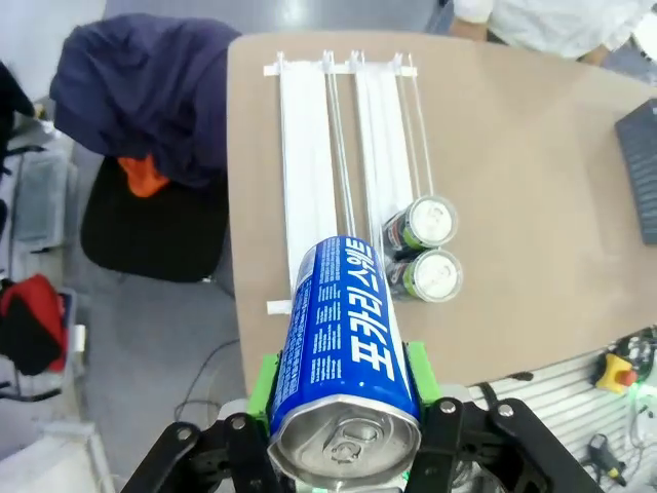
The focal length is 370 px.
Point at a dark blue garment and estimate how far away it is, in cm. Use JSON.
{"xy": [138, 89], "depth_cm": 74.5}
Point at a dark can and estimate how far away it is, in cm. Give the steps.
Location: (429, 277)
Edge pixels: (423, 253), (423, 300)
Size in the image = 300 - 253 = 47 px
Actual size ≈ 4.9 cm
Depth = focal length * actual size / size in the image = 370 * 4.9 / 47 = 38.6 cm
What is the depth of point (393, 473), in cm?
11.3
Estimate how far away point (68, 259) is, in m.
1.326
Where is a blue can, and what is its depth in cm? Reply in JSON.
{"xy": [345, 408], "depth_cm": 10.3}
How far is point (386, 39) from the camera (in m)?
0.557
